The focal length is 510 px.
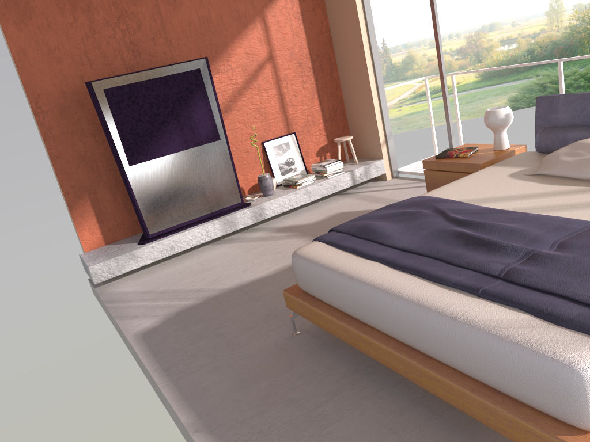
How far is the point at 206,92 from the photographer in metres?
5.16

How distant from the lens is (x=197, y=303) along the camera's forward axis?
4033 mm

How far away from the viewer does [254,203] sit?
5.55 metres

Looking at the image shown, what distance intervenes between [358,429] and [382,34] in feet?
70.1

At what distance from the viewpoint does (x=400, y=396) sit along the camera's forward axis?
2.44m

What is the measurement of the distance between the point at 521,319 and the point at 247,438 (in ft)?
4.47

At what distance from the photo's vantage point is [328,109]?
6.39 m

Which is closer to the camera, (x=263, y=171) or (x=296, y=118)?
(x=263, y=171)

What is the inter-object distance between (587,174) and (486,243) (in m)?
1.10

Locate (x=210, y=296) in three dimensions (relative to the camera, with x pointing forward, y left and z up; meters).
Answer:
(4.11, 0.68, -0.60)

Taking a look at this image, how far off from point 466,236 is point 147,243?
338 cm

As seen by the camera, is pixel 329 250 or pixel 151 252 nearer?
pixel 329 250

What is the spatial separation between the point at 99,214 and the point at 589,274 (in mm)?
4506

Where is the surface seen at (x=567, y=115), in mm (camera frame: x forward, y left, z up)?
(3709, -1980, 763)

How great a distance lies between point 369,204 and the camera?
5.54 metres

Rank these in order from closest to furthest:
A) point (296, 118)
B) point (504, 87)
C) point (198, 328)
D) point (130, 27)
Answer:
point (198, 328) → point (130, 27) → point (296, 118) → point (504, 87)

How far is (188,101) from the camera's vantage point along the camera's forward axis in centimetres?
507

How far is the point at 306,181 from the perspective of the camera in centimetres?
581

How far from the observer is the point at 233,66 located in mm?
5685

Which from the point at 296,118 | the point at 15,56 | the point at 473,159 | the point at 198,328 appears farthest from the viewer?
the point at 296,118

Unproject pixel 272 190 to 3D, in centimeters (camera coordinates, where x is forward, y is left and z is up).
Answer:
(571, 25, 34)

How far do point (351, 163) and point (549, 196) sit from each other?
11.9 feet
